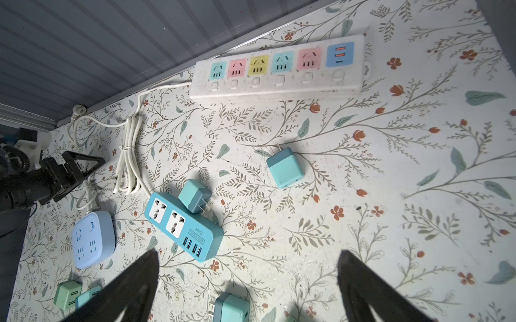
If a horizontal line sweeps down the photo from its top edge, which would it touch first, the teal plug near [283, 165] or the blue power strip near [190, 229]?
The teal plug
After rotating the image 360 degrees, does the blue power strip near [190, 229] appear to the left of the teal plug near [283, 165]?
Yes
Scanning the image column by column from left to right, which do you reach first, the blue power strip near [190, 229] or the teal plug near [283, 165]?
The blue power strip
